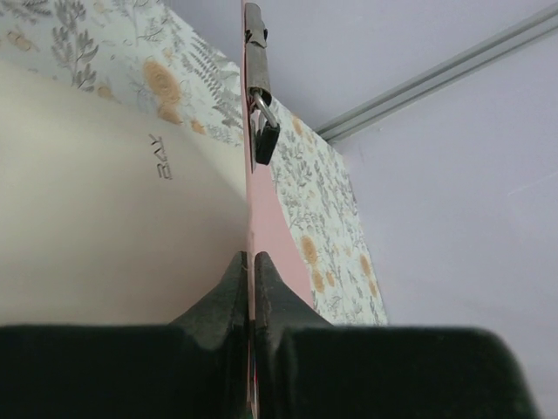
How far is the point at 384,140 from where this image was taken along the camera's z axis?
732 millimetres

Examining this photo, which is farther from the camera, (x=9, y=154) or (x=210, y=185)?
(x=210, y=185)

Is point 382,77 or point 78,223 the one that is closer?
point 78,223

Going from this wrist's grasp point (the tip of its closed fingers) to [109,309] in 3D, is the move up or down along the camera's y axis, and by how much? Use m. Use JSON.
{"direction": "down", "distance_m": 0.037}

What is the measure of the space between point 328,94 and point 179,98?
0.38 m

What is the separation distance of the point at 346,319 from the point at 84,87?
411mm

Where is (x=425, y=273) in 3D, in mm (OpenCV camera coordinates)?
(240, 106, 638)

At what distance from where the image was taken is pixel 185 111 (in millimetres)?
364

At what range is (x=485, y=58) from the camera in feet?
2.13

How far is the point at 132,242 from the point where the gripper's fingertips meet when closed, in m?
0.13

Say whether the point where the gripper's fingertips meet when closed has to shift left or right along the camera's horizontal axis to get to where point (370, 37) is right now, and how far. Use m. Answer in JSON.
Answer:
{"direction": "right", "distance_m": 0.146}

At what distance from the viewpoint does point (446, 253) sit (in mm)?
627

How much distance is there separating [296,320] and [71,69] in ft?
0.87

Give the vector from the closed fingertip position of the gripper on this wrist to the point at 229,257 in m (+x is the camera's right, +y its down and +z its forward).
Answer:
(-0.034, 0.023, 0.186)

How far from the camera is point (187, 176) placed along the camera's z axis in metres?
0.32

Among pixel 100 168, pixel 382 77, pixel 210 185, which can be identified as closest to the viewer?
pixel 100 168

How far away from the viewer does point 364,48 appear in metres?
0.59

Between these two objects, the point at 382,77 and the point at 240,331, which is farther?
the point at 382,77

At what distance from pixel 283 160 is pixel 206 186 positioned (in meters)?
0.20

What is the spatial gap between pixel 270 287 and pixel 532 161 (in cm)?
63.1

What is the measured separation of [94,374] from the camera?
3.0cm

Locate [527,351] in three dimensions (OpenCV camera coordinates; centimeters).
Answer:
(34.5, 19.7, 54.1)

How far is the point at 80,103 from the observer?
251mm

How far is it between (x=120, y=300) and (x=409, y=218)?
1.835 ft

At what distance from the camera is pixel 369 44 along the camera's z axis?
0.59 meters

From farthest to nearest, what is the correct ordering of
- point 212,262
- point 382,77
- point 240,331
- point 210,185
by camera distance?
point 382,77 > point 210,185 > point 212,262 > point 240,331

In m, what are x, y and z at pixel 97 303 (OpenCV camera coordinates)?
(-0.101, 0.052, 0.202)
